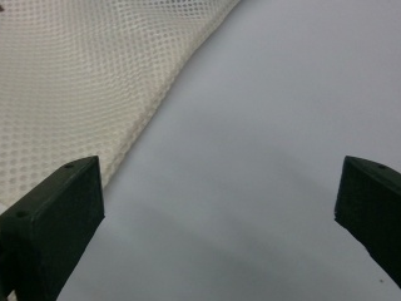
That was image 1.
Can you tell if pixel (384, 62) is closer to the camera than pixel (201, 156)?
no
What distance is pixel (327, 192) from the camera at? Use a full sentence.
Looking through the camera, pixel (327, 192) is about 0.144m away.
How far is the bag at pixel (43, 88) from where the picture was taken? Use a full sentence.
From the viewpoint of this photo, the bag at pixel (43, 88) is 0.137m away.
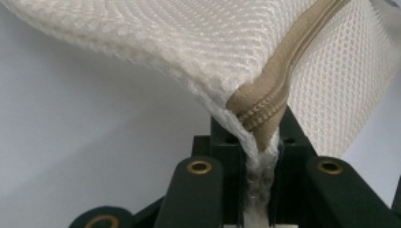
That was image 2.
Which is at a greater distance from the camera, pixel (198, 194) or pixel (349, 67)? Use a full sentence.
Depth comparison of pixel (198, 194) and pixel (349, 67): the farther is pixel (349, 67).
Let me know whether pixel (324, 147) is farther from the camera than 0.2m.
no
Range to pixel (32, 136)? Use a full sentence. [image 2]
The range from the camera to pixel (32, 136) is 0.100m.
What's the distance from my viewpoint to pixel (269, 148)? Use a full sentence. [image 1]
The image puts pixel (269, 148) at a depth of 0.151m.
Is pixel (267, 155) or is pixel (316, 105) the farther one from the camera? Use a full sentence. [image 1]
Ranking pixel (267, 155) and pixel (316, 105) by depth, the farther comes out as pixel (316, 105).
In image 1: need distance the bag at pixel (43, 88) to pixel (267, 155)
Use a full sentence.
The actual distance between the bag at pixel (43, 88) and pixel (267, 155) is close to 0.122m.
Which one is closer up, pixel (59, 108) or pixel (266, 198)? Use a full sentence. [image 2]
In the comparison between pixel (59, 108) and pixel (266, 198), the closer to the camera is pixel (266, 198).
